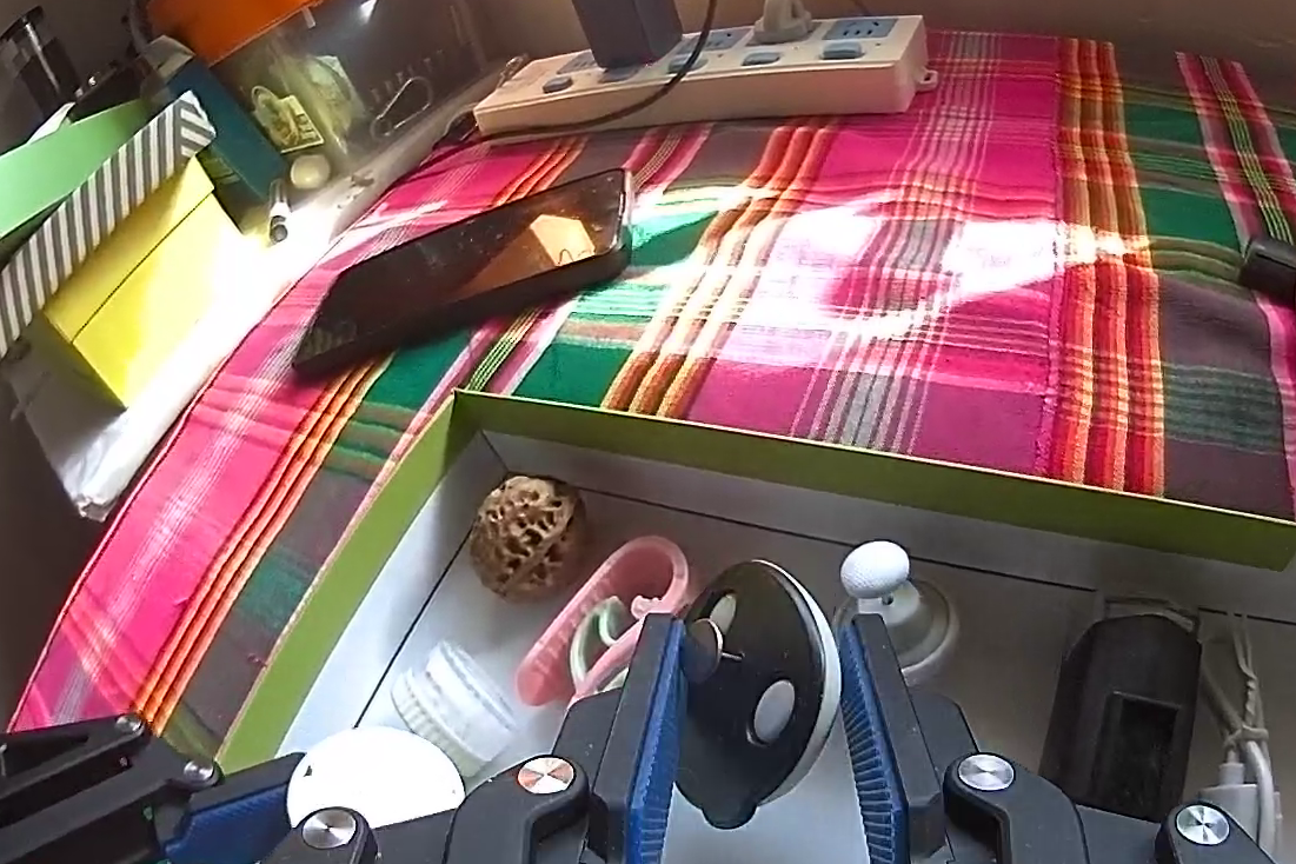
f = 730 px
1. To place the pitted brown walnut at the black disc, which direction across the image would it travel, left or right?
Right.
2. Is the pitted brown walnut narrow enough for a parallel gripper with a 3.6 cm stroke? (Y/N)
Y.
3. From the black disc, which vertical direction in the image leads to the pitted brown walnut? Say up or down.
Up.
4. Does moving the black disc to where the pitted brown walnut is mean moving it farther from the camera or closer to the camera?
Farther.
